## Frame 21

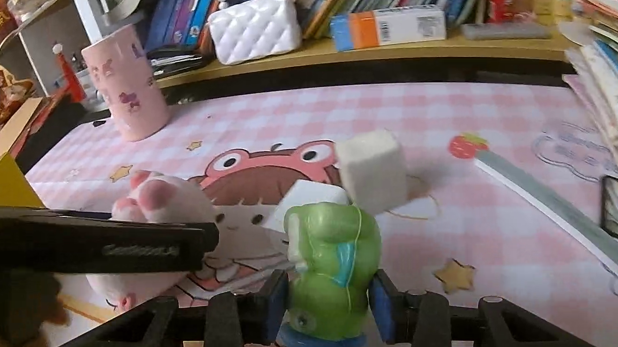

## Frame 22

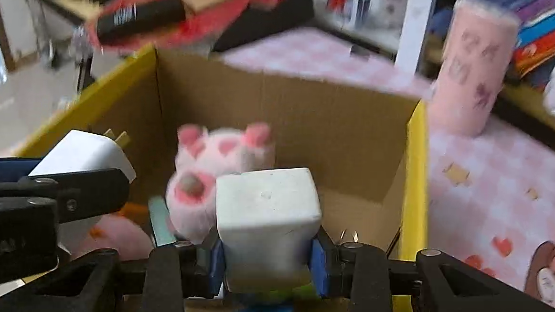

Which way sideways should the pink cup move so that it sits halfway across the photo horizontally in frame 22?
left

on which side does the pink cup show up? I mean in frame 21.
left

